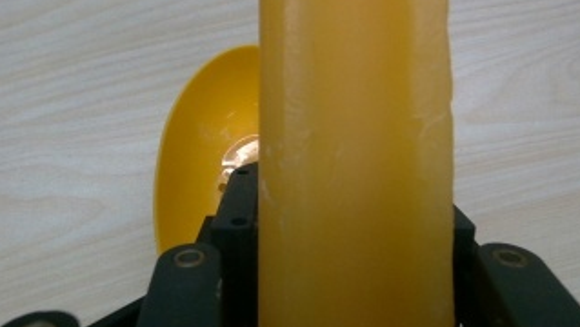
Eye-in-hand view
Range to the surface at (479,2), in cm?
About 24.1 cm.
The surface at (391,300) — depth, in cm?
About 6.4 cm.
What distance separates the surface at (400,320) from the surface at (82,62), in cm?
About 21.1 cm.
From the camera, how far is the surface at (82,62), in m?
About 0.211 m.
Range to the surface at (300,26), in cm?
About 6.6 cm.
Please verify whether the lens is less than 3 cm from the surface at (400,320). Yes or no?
No.
